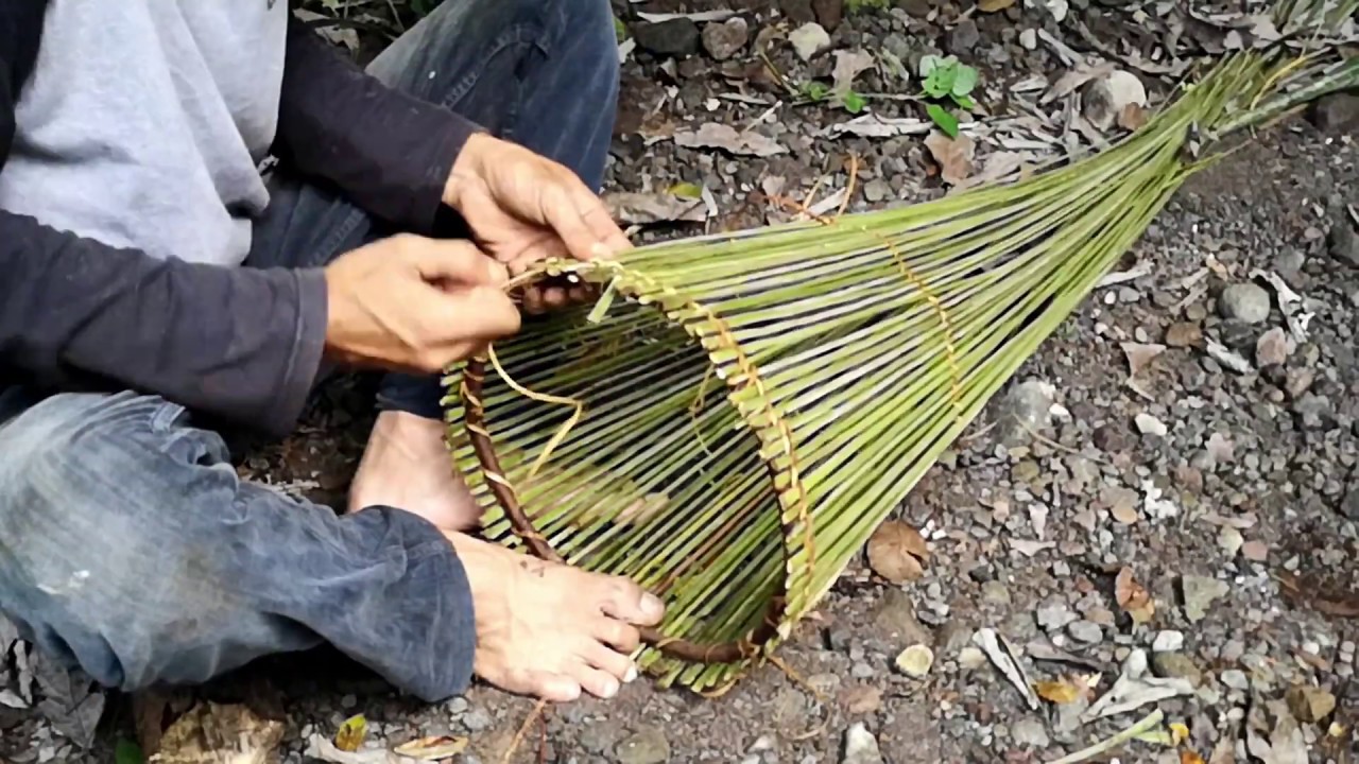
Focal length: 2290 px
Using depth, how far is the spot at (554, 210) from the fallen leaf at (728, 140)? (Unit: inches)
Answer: roughly 22 inches
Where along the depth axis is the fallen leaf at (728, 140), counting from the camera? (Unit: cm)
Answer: roughly 254 centimetres
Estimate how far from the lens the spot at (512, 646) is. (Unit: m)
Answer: roughly 2.04 metres
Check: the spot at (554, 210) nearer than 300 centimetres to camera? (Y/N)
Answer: Y
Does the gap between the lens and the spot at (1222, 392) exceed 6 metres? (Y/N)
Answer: N
